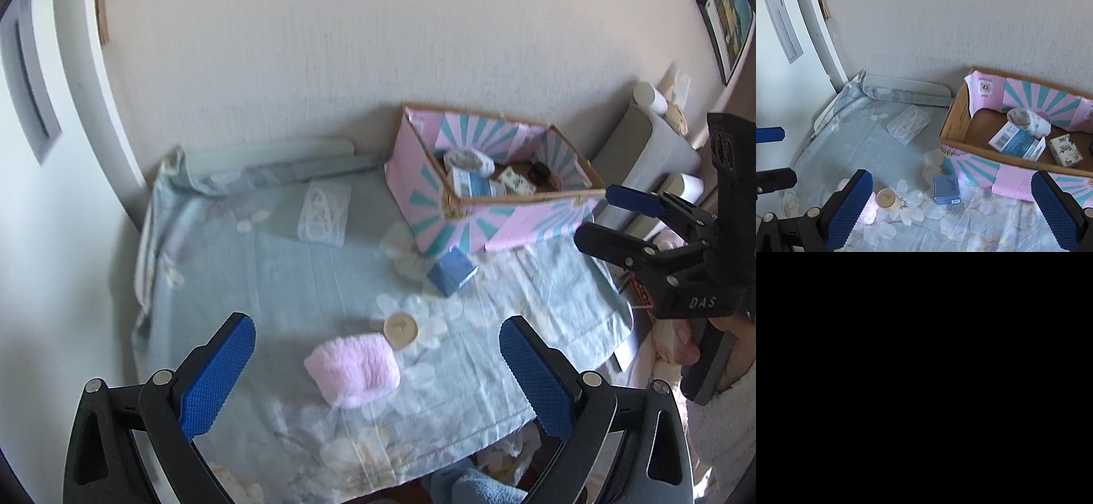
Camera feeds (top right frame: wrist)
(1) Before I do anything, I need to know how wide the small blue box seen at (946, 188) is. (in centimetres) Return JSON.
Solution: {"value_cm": 3.8}
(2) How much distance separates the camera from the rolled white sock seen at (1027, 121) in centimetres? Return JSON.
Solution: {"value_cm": 32.0}
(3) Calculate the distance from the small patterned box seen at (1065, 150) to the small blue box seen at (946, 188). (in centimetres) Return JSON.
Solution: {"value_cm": 22.1}
